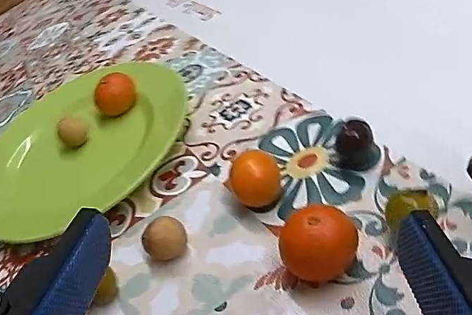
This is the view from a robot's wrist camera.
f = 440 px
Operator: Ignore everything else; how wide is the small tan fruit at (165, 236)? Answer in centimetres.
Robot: 2.7 cm
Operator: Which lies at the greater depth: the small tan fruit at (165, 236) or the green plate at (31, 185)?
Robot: the green plate
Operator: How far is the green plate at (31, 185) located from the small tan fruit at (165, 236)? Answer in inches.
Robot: 7.0 in
